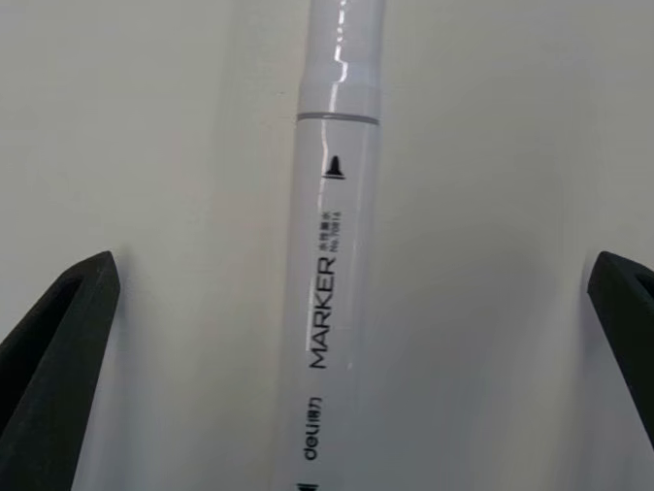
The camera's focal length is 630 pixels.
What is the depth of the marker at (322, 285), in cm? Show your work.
Real size ≈ 1.5 cm
Edge pixels: (286, 283), (363, 289)
Size in the image = √((363 - 286)² + (289 - 283)²) = 77 px
Depth = focal length × real size / size in the image = 630 × 1.5 / 77 = 12.3 cm
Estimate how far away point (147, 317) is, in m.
0.13
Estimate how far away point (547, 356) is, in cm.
13.4
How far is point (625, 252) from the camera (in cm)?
13.1
